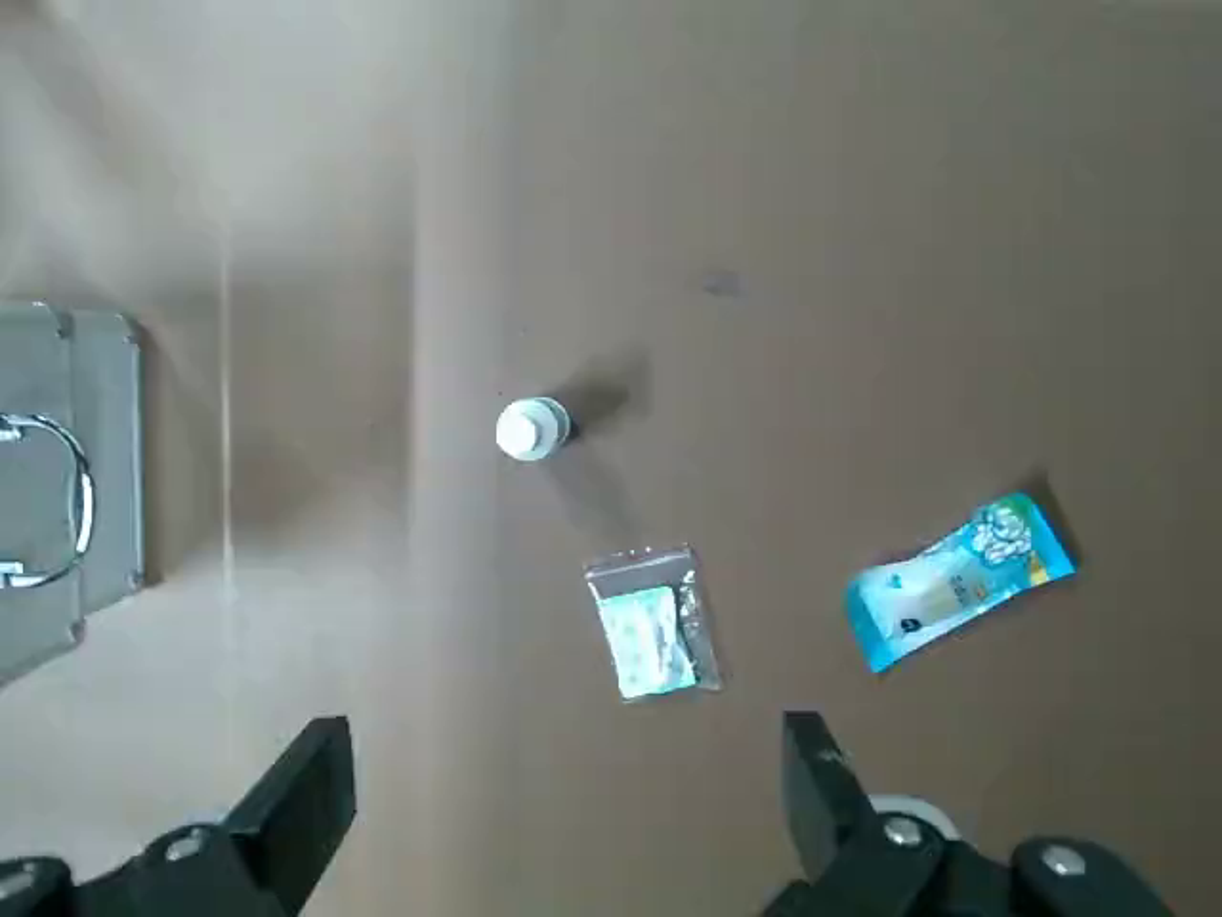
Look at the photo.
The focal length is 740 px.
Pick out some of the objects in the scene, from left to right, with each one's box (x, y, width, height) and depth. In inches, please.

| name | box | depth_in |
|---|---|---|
| white bottle | [496, 397, 77, 65] | 20.7 |
| clear plastic bag | [586, 546, 136, 155] | 24.5 |
| blue snack packet | [846, 493, 229, 179] | 22.4 |

